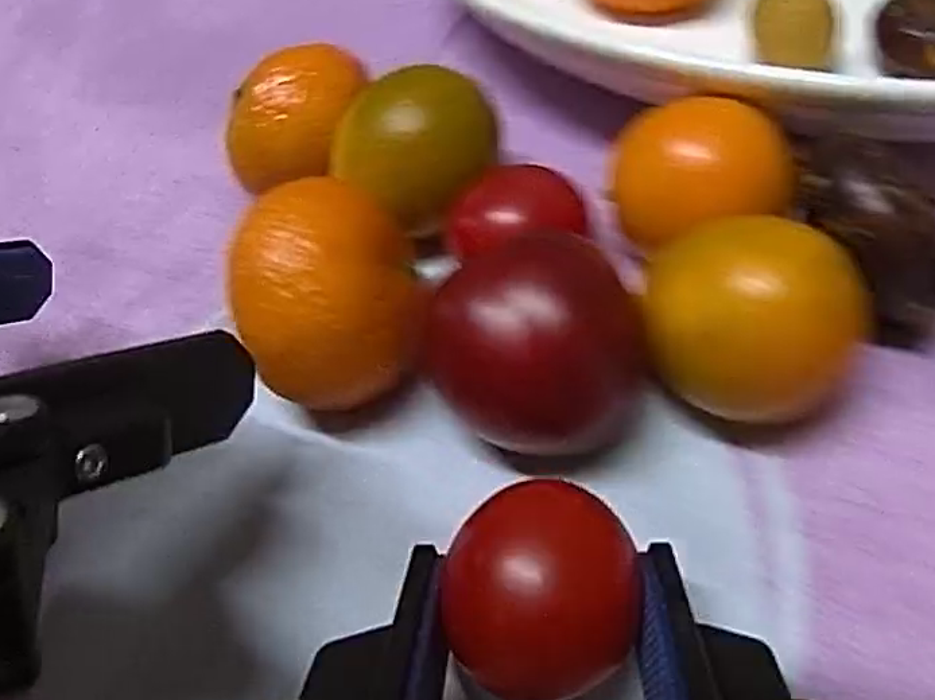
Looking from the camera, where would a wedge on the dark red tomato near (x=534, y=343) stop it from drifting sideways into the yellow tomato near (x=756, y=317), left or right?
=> Right.
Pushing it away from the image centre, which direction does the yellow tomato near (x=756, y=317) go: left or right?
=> Right.
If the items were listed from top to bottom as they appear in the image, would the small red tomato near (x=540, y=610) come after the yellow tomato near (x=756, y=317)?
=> Yes.
